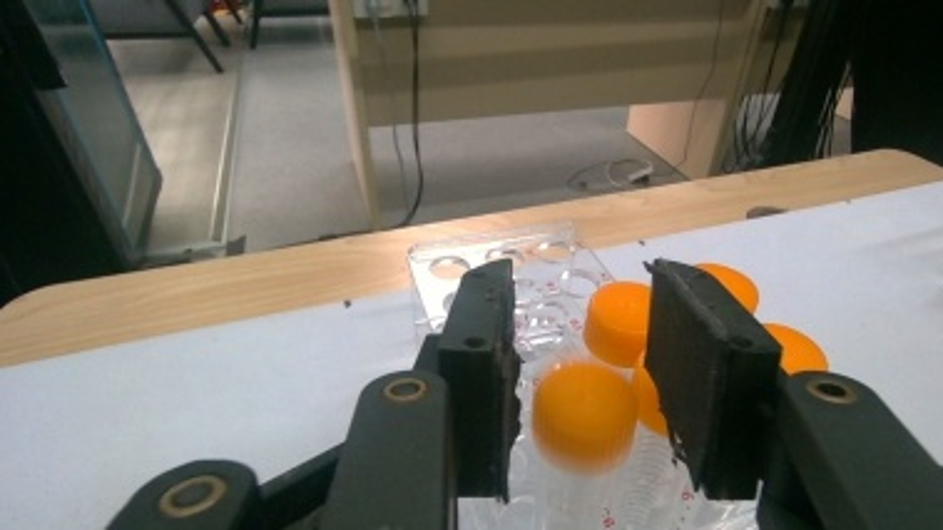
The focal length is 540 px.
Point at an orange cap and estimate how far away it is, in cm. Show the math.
Location: (583, 416)
Edge pixels: (584, 362), (584, 471)
Apparent span = 471 - 362 = 109 px
Physical span: about 2.1 cm
Distance from the camera = focal length * physical span / apparent span = 540 * 2.1 / 109 = 10.4 cm
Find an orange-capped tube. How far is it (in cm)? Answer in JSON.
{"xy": [804, 357], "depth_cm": 10.6}
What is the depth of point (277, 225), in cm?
161.5
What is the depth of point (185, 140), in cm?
206.9
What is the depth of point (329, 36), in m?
3.339
